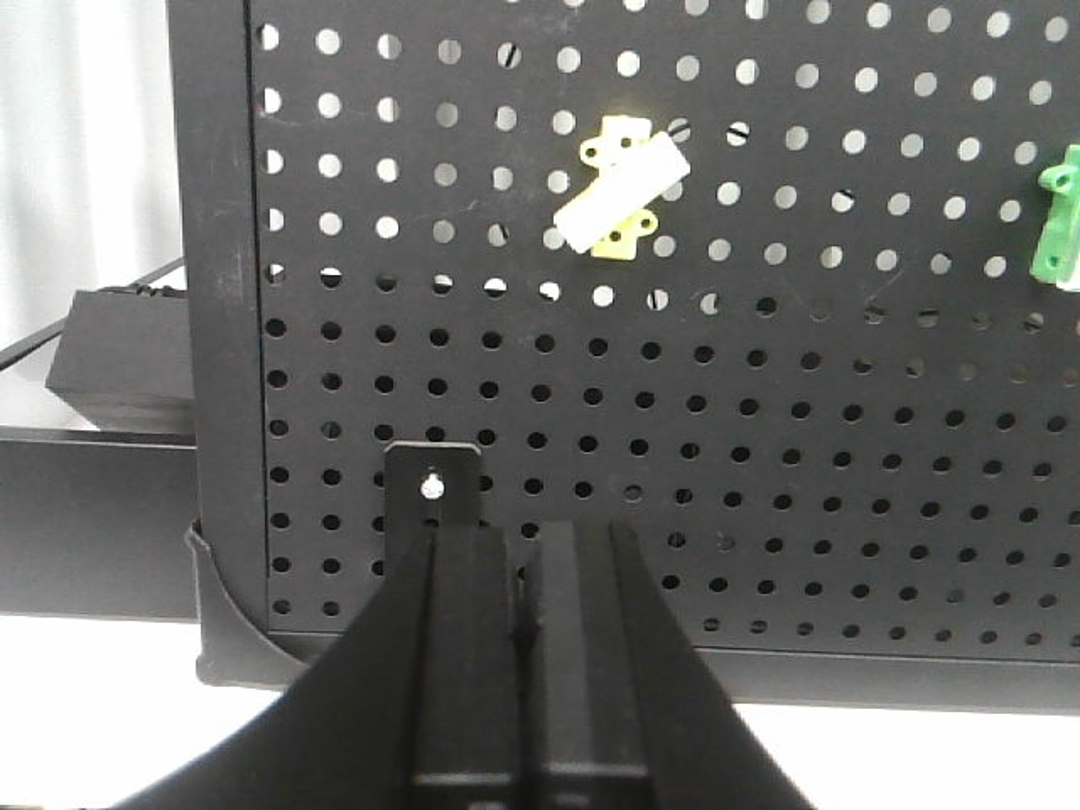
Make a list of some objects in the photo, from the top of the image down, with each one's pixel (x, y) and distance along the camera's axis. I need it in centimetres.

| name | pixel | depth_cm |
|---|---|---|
| yellow plastic part | [620, 132] | 22.4 |
| green plastic part | [1057, 259] | 23.4 |
| black perforated metal panel | [831, 405] | 25.5 |
| black metal bracket | [233, 652] | 27.9 |
| black metal bracket | [468, 680] | 7.9 |

